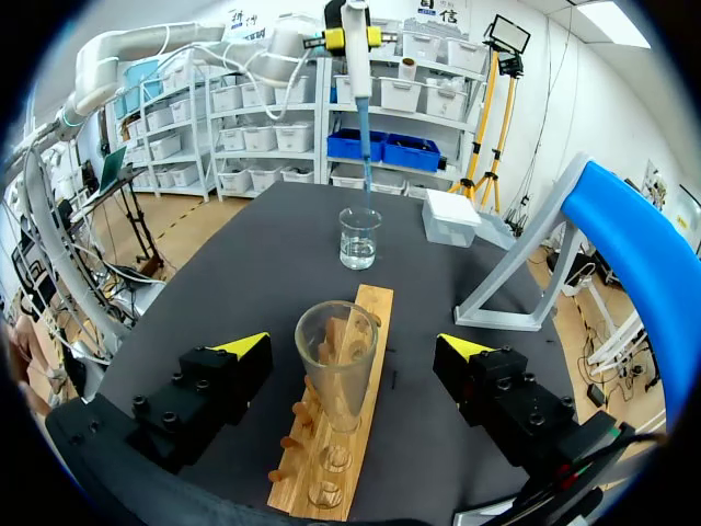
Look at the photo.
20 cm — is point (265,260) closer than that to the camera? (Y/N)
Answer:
N
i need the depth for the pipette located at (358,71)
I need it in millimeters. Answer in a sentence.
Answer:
In camera coordinates, the pipette located at (358,71) has a depth of 193 mm.
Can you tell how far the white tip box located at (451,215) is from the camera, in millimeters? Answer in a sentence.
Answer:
The estimated depth of the white tip box located at (451,215) from the camera is 420 mm.
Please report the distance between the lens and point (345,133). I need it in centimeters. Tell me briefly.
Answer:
Point (345,133) appears at a camera distance of 190.3 cm.
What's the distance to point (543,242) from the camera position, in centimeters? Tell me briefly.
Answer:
Point (543,242) lies at roughly 197.7 cm from the camera.
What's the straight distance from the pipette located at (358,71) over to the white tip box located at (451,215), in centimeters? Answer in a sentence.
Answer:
The estimated distance from the white tip box located at (451,215) to the pipette located at (358,71) is 31.6 cm.
